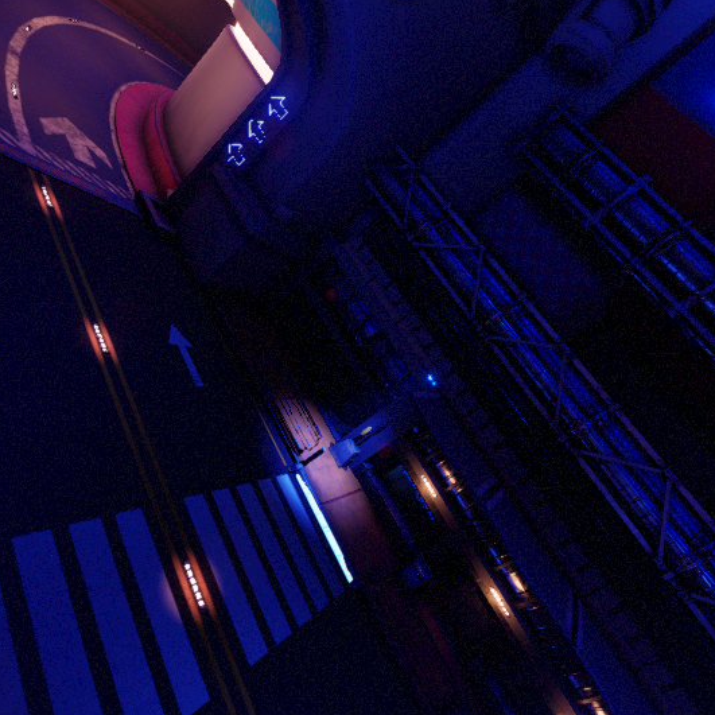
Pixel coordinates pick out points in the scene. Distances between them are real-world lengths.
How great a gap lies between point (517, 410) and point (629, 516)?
5.44m

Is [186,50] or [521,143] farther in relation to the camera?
[186,50]

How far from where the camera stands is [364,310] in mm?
21321

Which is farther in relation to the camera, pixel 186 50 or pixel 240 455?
pixel 186 50

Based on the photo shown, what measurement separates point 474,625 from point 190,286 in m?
19.1

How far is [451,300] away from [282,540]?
39.1 ft

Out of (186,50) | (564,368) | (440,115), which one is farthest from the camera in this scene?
(186,50)

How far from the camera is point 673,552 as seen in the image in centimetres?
1357

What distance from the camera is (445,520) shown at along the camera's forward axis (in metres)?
18.0

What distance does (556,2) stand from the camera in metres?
17.2

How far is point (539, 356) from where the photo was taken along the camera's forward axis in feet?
54.9

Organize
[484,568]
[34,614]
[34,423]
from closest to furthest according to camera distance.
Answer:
[34,614] < [34,423] < [484,568]

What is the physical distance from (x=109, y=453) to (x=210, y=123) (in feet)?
61.7

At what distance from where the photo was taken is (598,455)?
14.6m

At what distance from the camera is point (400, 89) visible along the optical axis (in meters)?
17.3

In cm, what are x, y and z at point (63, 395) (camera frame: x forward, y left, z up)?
(1111, 762, -99)

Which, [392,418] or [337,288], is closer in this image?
[392,418]

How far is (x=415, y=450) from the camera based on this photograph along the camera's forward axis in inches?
760

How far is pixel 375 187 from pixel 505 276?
7.38 metres

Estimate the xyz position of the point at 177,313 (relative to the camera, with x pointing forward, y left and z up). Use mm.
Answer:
(17398, 7302, 1780)

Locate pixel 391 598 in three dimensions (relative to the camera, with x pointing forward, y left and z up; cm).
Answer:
(1638, -129, -922)

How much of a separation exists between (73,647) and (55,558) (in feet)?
5.62

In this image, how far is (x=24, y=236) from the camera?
13.5m
